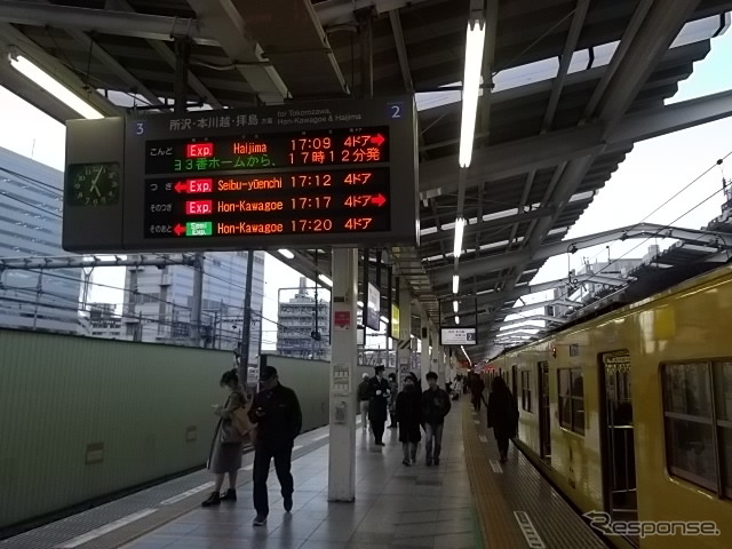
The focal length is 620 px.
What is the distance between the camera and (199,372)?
1007cm

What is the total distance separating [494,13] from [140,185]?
3.75m

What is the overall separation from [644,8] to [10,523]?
820 cm

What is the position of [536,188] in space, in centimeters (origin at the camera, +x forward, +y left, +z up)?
(1338, -366, 185)

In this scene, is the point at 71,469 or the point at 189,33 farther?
the point at 71,469

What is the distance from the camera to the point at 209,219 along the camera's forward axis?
5.30 meters

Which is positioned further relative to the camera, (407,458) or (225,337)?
(225,337)

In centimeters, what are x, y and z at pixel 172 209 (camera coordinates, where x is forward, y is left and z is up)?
(539, 167, 56)

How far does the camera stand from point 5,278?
16.8 m

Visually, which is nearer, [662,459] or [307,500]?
[662,459]

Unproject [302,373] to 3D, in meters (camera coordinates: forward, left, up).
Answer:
(15.84, 1.61, -2.51)

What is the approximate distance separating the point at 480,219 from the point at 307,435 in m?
6.43

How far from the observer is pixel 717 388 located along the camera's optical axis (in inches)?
124

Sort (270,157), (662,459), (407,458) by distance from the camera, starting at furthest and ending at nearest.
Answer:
1. (407,458)
2. (270,157)
3. (662,459)

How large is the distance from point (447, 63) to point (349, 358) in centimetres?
373

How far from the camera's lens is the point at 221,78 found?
7.46 m

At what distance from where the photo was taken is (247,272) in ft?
50.5

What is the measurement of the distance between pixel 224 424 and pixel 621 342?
14.6 ft

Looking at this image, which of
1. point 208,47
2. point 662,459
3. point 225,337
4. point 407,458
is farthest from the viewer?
point 225,337

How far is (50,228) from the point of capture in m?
15.9

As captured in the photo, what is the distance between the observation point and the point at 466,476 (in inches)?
362

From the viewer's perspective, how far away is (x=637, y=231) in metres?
16.8

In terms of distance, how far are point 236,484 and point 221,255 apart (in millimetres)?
15878
